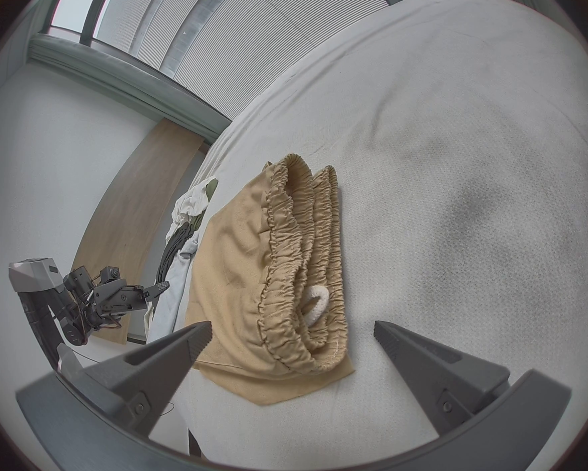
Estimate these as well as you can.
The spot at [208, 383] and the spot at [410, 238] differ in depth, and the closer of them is the spot at [410, 238].
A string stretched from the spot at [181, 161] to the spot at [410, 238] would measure 1410 millimetres.
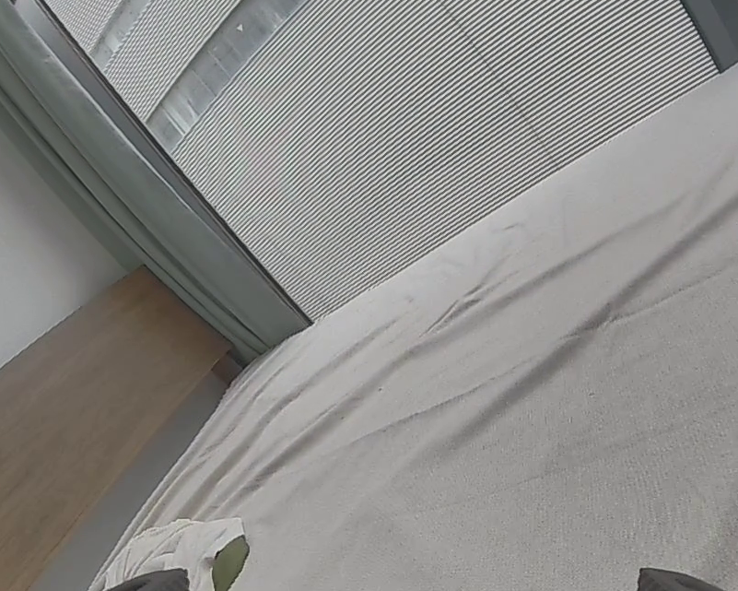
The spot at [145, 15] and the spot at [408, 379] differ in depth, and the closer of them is the spot at [408, 379].
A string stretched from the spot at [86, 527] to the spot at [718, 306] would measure 1256 millimetres.
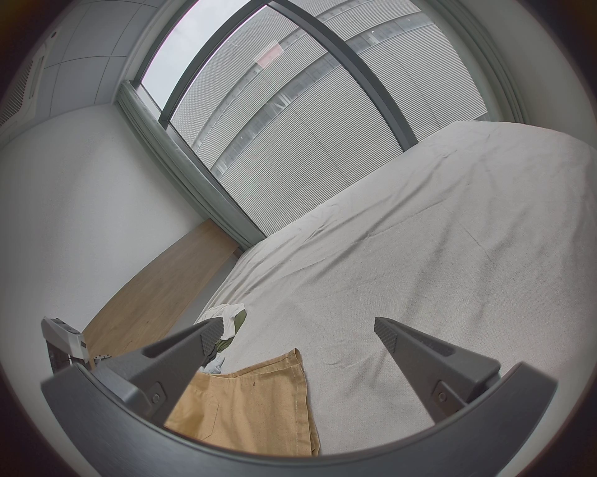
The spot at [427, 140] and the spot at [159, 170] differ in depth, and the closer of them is the spot at [427, 140].
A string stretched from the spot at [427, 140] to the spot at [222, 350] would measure 1384 millimetres.
